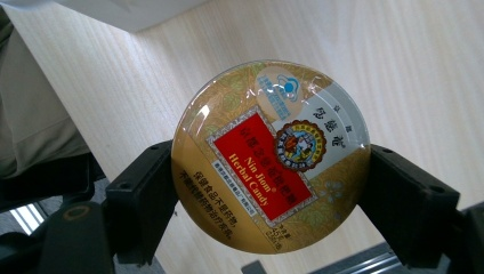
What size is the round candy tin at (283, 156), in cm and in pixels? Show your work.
True size ≈ 6.7 cm
Edges: (172, 156), (369, 156)
Size in pixels = 369 - 172 = 197 px
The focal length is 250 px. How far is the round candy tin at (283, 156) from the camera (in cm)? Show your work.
Depth = focal length * true size / size in pixels = 250 * 6.7 / 197 = 8.5 cm
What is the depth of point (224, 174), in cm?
8.3
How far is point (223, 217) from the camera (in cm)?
8.7
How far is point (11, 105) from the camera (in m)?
0.282
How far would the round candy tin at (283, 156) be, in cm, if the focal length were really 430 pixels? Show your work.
Depth = focal length * true size / size in pixels = 430 * 6.7 / 197 = 14.6 cm
